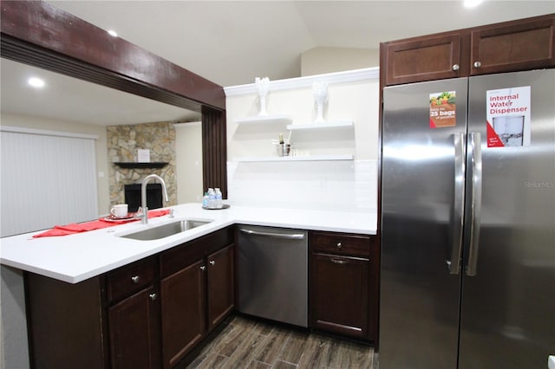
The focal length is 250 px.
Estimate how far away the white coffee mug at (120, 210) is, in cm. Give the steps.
Edges: (110, 210), (128, 210)
True size: about 14.4 cm
Apparent size = 128 - 110 = 18 px
Depth = focal length * true size / apparent size = 250 * 14.4 / 18 = 200.0 cm
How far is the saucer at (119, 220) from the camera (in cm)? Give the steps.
Edges: (102, 218), (136, 217)
True size: about 27.0 cm
Apparent size = sqrt((136 - 102)^2 + (218 - 217)^2) = 34 px
Depth = focal length * true size / apparent size = 250 * 27.0 / 34 = 198.5 cm
